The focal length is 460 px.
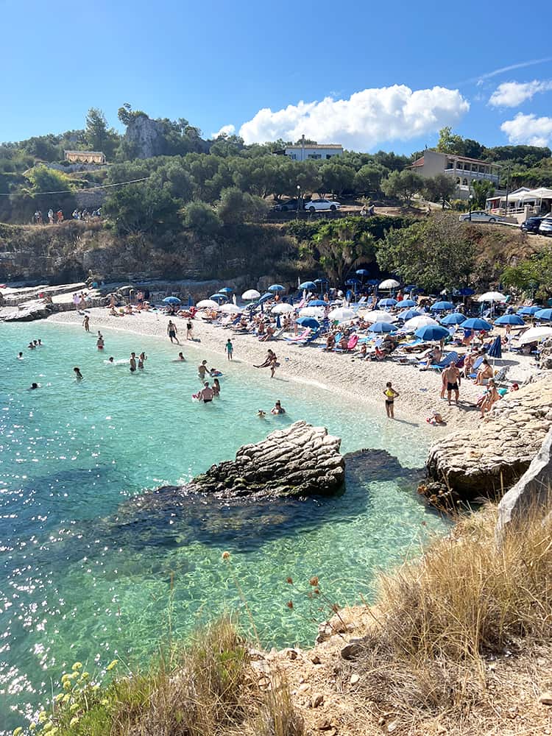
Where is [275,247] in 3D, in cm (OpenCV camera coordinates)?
(-4, -1231, 4728)

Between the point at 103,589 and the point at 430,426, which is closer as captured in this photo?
the point at 103,589

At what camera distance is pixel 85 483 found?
43.4ft

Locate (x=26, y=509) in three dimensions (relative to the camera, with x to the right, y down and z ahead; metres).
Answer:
(-6.42, 3.64, 11.88)

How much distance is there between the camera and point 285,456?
1273cm

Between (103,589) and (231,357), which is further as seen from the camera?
(231,357)

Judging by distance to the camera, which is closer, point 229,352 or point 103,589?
point 103,589

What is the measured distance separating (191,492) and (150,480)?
5.53 feet

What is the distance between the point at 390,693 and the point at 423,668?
37 centimetres

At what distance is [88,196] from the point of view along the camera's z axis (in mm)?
64312

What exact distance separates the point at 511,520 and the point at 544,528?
521mm

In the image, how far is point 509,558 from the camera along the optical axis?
4.83 metres

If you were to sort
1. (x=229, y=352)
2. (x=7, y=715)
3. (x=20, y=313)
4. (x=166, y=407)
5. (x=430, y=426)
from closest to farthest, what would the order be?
(x=7, y=715) < (x=430, y=426) < (x=166, y=407) < (x=229, y=352) < (x=20, y=313)

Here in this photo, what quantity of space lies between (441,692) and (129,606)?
605 centimetres

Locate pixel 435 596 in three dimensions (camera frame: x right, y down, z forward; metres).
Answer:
(1.60, 2.30, 4.65)

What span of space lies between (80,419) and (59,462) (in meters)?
3.69

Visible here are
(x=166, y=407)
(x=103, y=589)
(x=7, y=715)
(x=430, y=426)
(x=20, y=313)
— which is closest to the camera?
(x=7, y=715)

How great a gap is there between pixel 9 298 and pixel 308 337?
3200 cm

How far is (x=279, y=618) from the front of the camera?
7594 mm

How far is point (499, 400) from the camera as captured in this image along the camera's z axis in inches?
602

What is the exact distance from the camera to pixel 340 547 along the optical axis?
9.59m

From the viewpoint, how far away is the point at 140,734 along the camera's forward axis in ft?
12.5

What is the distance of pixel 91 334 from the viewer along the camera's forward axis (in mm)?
33594
